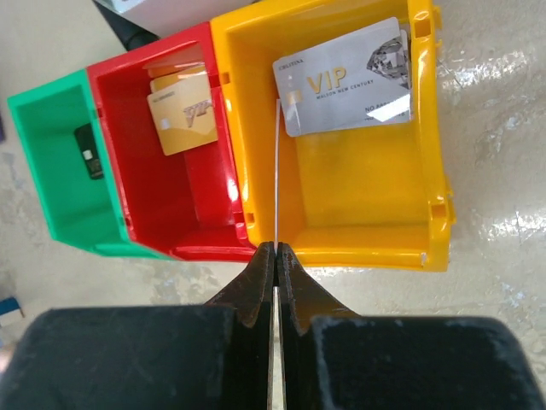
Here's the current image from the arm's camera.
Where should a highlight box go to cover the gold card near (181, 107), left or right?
left
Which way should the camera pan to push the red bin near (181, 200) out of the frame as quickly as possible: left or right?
right
